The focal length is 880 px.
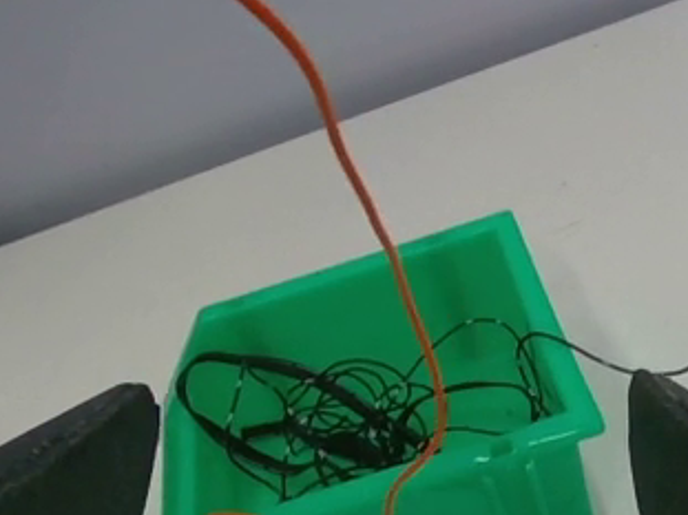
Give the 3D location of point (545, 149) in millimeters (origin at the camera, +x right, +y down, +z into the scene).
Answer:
(121, -65, 518)

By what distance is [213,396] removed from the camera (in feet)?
1.28

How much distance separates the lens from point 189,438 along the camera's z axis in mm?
379

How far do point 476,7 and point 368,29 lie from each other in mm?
77

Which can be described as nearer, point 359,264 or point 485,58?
point 359,264

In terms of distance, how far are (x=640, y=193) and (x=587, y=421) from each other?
219 millimetres

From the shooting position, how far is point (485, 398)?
1.280 feet

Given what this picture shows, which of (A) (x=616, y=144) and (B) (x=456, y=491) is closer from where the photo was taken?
(B) (x=456, y=491)

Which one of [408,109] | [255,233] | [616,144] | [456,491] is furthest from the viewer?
[408,109]

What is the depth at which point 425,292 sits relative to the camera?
38.0cm

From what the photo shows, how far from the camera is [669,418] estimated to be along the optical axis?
120 mm

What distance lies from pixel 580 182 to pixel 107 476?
40.3cm

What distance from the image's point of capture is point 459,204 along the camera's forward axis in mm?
505

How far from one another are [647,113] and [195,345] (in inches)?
11.92

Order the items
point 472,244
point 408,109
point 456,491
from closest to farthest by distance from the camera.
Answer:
point 456,491 → point 472,244 → point 408,109

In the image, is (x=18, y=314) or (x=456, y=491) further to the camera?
(x=18, y=314)

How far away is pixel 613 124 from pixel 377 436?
26.3cm

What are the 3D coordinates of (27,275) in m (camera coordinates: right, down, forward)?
(-0.207, 0.012, 0.594)

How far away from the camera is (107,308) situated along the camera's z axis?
53.8 cm

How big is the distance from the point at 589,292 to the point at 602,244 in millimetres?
35

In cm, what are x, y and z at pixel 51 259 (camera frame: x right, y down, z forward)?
(-19.3, 0.2, 59.8)

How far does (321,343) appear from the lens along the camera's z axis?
15.29 inches

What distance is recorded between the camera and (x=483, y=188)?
0.51 metres
